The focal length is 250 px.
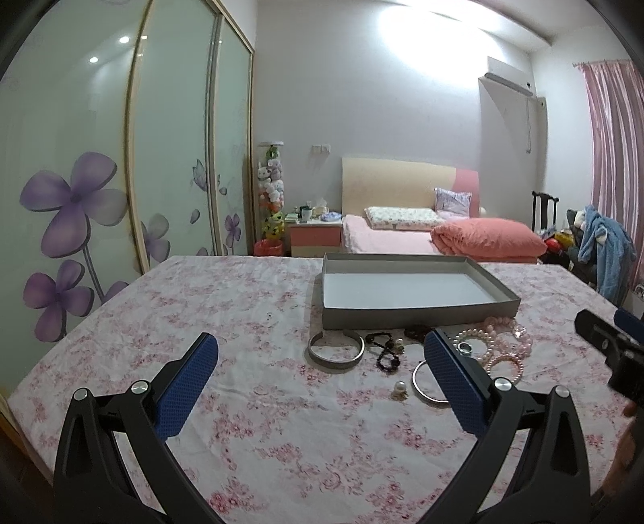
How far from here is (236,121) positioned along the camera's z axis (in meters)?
1.779

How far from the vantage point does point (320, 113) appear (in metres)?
2.080

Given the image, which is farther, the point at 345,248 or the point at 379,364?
the point at 345,248

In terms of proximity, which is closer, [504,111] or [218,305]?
[218,305]

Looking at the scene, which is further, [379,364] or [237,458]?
[379,364]

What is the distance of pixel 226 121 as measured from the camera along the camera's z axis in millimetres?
1578

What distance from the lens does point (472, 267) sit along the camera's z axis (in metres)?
0.466

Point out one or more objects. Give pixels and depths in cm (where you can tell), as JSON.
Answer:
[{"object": "bed", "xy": [443, 238], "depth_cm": 154.0}, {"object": "pearl earring", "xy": [401, 389], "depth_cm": 21.5}, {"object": "silver cuff", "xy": [336, 350], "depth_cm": 28.6}, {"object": "thin silver bangle", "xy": [423, 387]}, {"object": "empty grey tray", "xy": [407, 312], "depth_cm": 30.8}, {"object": "ring", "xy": [465, 348]}]

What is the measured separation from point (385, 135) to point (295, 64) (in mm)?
1178

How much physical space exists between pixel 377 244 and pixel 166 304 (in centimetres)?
143.7

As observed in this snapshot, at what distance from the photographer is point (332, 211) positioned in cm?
240.0

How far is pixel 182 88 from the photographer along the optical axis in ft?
3.117

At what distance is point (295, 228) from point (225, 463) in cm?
205.0

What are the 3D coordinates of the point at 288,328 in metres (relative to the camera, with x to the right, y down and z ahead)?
(-0.044, 0.089, 0.325)

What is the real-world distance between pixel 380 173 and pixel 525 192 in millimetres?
1978

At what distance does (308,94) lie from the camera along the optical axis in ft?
6.583

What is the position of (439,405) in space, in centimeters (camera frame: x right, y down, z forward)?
(11.7, 14.1, 19.6)

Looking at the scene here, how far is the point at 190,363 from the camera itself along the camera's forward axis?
8.0cm
